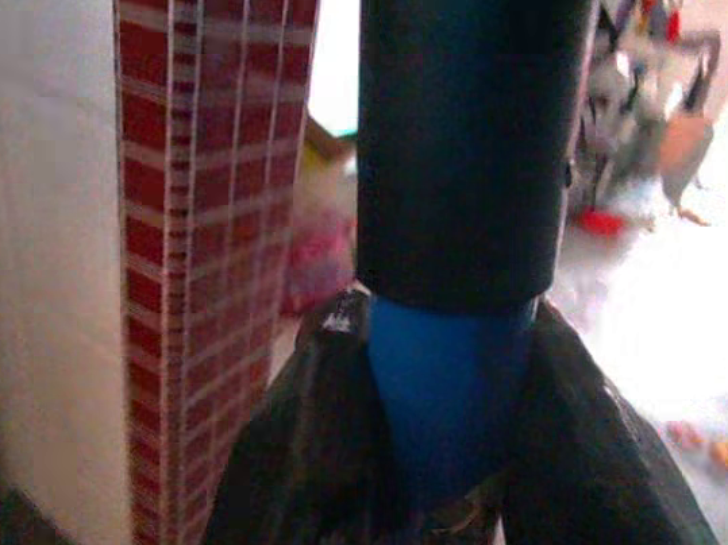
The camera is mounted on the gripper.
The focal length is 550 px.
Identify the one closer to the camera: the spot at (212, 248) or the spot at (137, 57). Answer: spot at (137, 57)
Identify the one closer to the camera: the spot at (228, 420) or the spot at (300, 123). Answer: spot at (300, 123)
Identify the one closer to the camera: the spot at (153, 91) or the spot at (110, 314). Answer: spot at (153, 91)
